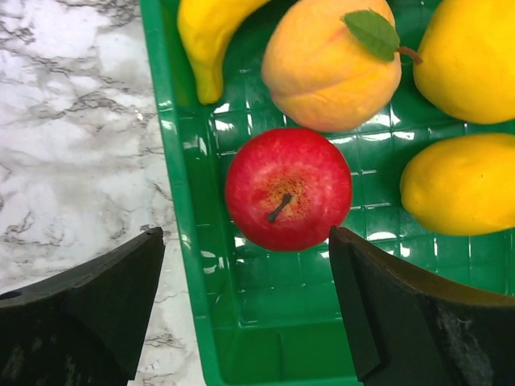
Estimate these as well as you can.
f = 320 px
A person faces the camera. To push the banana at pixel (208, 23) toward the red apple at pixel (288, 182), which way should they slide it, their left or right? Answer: left
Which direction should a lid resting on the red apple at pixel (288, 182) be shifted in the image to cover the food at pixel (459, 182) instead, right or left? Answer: right
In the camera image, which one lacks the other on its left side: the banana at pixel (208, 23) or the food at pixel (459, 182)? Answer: the banana
